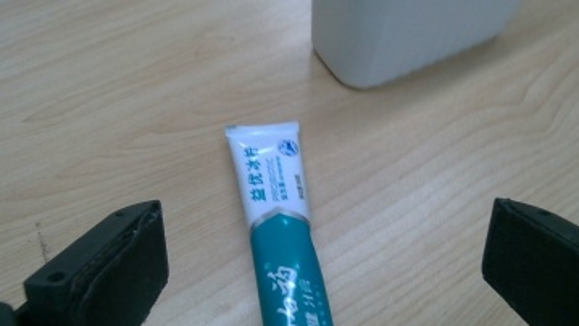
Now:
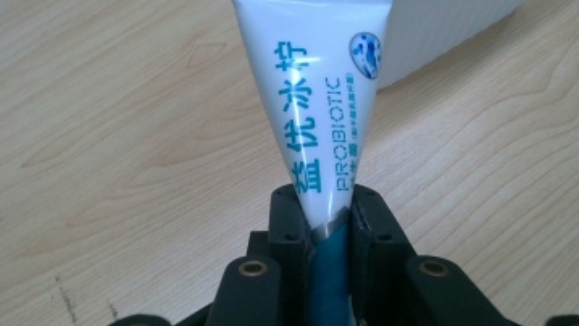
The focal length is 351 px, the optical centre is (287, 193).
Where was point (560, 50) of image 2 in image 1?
[534, 73]
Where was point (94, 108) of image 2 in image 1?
[103, 79]
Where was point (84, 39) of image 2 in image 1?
[104, 22]
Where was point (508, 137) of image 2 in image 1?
[486, 139]
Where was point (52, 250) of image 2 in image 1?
[38, 198]
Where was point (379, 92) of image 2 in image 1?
[369, 90]
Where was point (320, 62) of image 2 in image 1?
moved
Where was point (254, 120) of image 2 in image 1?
[251, 102]
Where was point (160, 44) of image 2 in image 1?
[174, 33]
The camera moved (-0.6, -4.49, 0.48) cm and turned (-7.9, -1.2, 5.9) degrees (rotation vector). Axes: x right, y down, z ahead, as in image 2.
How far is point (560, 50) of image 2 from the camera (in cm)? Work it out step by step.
Match in image 1: (534, 73)
Lens distortion: small
With the camera's turn undone = (534, 73) rotated by (7.9, 1.2, -5.9) degrees = (545, -14)
Shift in y = -14 - 50 = -64 px
Pixels from centre = -14 - 193 = -207 px
Depth = (focal length * move down - pixels from centre * move ahead) / shift = (351 * (-4.49) - (-207) * 0.48) / (-64) = (-1575.99 - (-99.36)) / (-64) = -1476.63 / (-64) = 23.1 cm
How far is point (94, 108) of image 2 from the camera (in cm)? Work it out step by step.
Match in image 1: (103, 79)
Lens distortion: small
With the camera's turn undone = (103, 79) rotated by (7.9, 1.2, -5.9) degrees = (89, 45)
Shift in y = 45 - 108 = -63 px
Pixels from centre = 45 - 193 = -148 px
Depth = (focal length * move down - pixels from centre * move ahead) / shift = (351 * (-4.49) - (-148) * 0.48) / (-63) = (-1575.99 - (-71.04)) / (-63) = -1504.95 / (-63) = 23.9 cm
